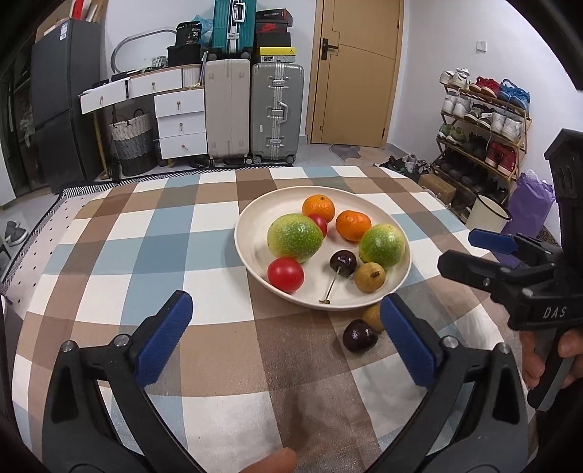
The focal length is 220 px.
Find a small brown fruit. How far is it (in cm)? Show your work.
Location: (370, 277)
Endpoints: (356, 286), (383, 268)
Apparent span = √((383 − 356)² + (286 − 268)²) = 32 px
Physical span ≈ 3.0 cm
Depth = focal length × physical span / apparent span = 220 × 3.0 / 32 = 20.6 cm
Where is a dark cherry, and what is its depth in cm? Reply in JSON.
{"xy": [360, 336], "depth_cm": 14.9}
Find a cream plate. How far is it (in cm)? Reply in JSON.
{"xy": [255, 215], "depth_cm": 26.9}
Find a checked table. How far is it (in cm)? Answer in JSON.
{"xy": [219, 255], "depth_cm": 23.7}
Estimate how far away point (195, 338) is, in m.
0.158
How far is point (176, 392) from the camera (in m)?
0.118
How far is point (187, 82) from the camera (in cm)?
112.0
